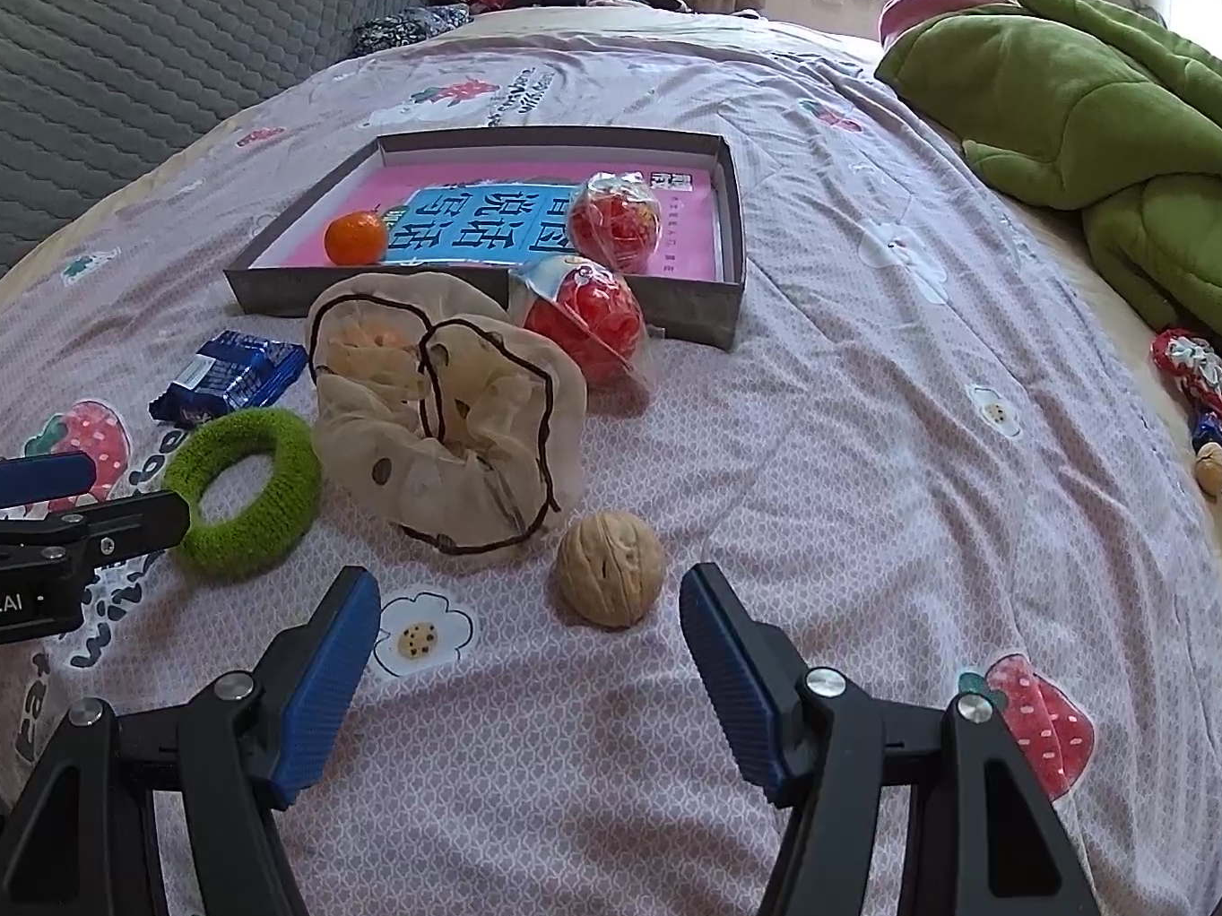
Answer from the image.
How wide does the tan walnut near [611, 569] measure? (Unit: centimetres) Just the number.
Answer: 3.3
Find the distance between the pale purple bedsheet near [853, 431] and the camera. (Unit: centimetres) Just the number.
Answer: 20.3
What's the depth of the tan walnut near [611, 569] in this frame? (Unit: centimetres) Just the number.
Answer: 15.1
